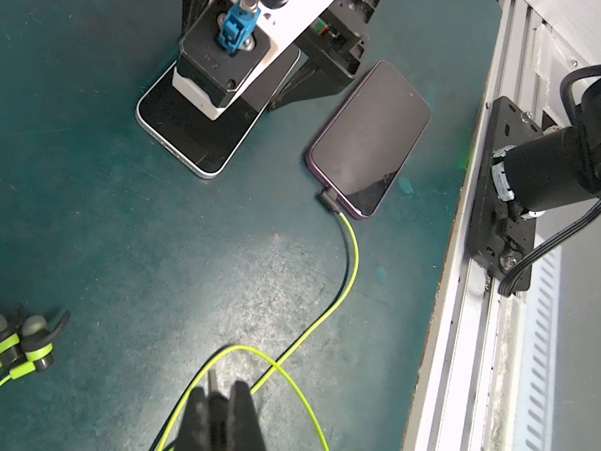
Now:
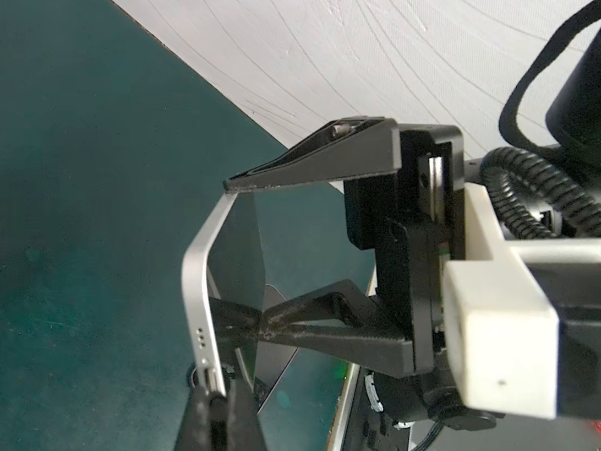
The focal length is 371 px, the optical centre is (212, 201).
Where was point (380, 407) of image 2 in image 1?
[510, 196]
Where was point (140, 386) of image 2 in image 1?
[253, 163]
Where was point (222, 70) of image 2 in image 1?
out of view
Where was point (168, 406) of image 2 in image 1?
[285, 185]
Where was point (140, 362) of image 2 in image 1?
[249, 137]
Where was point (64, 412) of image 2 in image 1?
[174, 183]
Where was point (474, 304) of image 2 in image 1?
moved
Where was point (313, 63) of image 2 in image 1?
out of view
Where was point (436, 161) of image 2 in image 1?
moved
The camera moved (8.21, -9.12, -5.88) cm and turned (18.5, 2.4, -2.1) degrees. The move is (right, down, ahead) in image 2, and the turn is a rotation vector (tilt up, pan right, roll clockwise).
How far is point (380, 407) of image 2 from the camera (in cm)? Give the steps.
Same point in image 1: (510, 196)
Lens distortion: small, but non-square pixels can throw off triangulation
Depth: about 40.3 cm
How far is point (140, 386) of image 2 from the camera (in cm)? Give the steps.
Same point in image 1: (253, 163)
Lens distortion: small, but non-square pixels can throw off triangulation
Depth: about 32.8 cm
